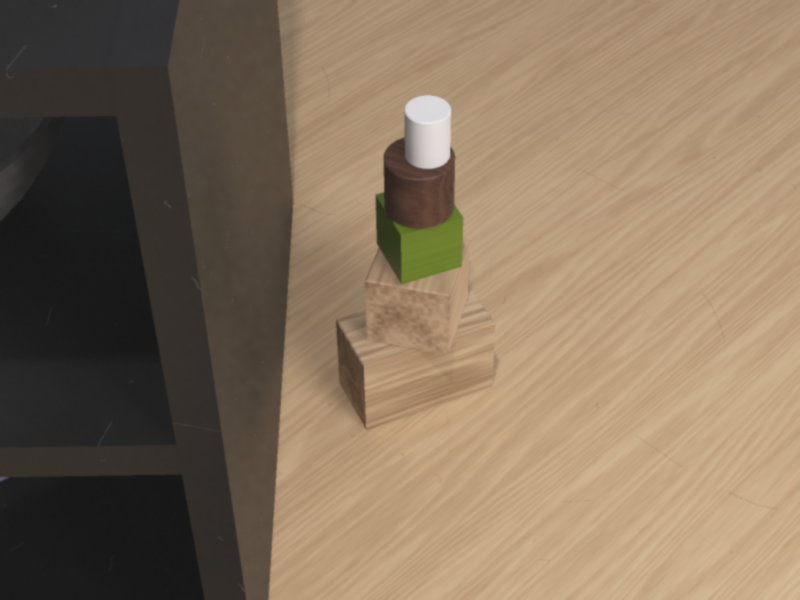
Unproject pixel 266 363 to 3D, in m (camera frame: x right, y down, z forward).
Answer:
(-0.055, 0.026, 0.606)

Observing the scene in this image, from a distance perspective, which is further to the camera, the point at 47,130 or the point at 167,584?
the point at 167,584

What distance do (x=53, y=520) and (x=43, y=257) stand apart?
145 millimetres

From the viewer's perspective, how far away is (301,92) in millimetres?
847

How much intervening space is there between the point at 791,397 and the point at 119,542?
0.31 metres

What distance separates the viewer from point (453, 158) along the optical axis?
1.934 ft

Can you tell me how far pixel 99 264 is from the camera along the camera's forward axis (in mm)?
514

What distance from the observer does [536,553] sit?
0.61 m

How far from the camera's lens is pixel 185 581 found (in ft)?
1.94

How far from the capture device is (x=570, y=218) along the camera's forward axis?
30.19 inches

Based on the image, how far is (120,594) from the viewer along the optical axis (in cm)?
58.6

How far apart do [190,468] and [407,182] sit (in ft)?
0.56

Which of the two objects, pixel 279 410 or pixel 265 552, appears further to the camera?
pixel 279 410

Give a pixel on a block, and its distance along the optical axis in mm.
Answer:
[412,372], 651 mm

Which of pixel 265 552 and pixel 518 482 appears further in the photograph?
pixel 518 482

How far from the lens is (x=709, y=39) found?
881 mm

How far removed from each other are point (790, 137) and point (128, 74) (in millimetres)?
540

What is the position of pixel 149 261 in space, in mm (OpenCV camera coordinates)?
(-69, -11, 399)
